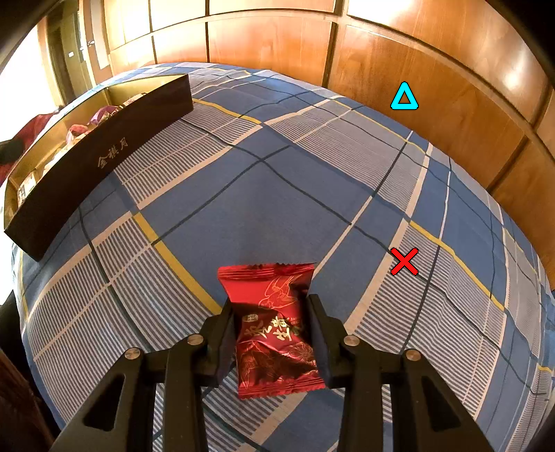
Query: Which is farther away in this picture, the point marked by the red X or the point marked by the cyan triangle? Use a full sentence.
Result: Of the point marked by the red X and the point marked by the cyan triangle, the camera is farther from the point marked by the cyan triangle.
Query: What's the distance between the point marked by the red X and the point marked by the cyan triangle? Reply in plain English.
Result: Straight-line distance, the point marked by the red X to the point marked by the cyan triangle: 31.7 centimeters.
